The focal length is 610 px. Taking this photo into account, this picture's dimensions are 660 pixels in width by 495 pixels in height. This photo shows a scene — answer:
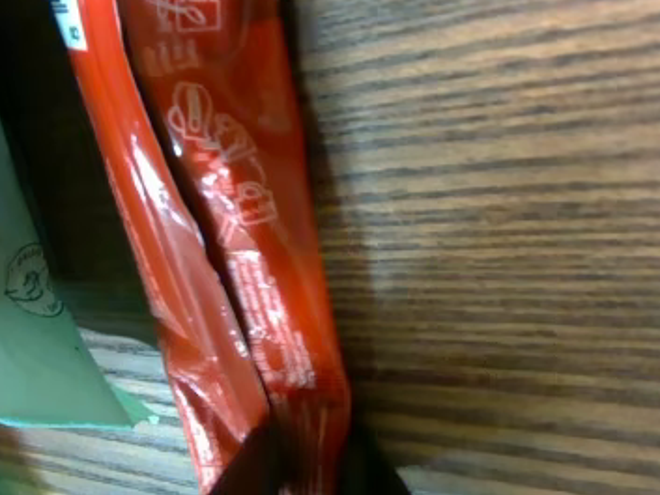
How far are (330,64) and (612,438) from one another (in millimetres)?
59

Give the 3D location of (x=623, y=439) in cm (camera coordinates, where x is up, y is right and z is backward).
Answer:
(-2.4, 3.7, -7.8)

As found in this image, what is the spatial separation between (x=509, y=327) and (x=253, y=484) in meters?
0.037

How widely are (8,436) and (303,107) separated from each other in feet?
0.385

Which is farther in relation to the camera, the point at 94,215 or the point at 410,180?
the point at 94,215

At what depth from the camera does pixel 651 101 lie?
61mm

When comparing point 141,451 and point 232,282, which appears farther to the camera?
point 141,451

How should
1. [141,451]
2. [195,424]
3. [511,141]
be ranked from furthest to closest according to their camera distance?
[141,451] → [195,424] → [511,141]

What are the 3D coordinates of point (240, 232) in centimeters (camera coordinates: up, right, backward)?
(0.2, -1.1, -7.4)

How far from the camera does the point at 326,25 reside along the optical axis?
2.77 inches

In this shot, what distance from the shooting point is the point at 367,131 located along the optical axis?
0.074 metres

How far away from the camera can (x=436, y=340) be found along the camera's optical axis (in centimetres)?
8.3

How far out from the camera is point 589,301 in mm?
72

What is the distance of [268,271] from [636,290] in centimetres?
4.3

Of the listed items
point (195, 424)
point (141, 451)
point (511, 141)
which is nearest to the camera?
point (511, 141)

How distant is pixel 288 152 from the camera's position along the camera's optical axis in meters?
0.074

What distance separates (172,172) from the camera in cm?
7.3

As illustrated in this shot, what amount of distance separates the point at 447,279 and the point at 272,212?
24mm

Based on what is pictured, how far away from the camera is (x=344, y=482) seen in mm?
84

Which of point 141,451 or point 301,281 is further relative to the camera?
point 141,451

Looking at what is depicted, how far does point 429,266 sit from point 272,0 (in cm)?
3.8

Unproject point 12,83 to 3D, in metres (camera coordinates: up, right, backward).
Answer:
(0.026, -0.050, -0.093)

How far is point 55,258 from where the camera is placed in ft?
0.352
